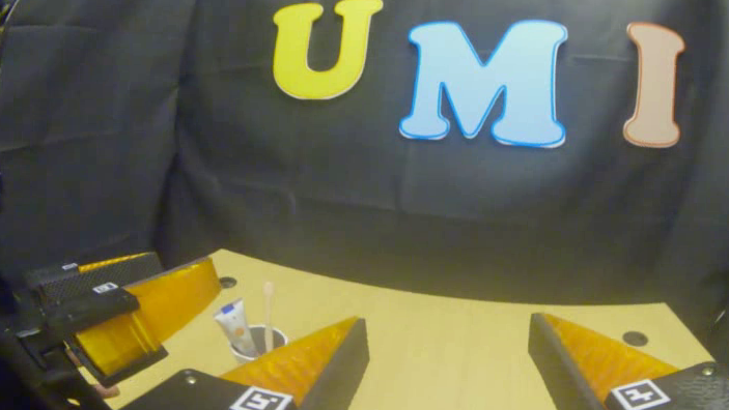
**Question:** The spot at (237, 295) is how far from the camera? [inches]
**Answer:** around 26.1 in

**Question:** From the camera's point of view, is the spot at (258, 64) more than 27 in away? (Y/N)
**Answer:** Y

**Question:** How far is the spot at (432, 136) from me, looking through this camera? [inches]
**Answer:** around 28.9 in

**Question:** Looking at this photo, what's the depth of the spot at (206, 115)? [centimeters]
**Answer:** around 97.3 cm

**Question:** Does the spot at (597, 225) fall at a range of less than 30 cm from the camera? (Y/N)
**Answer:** N

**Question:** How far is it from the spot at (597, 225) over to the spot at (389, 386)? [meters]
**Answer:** around 0.574 m

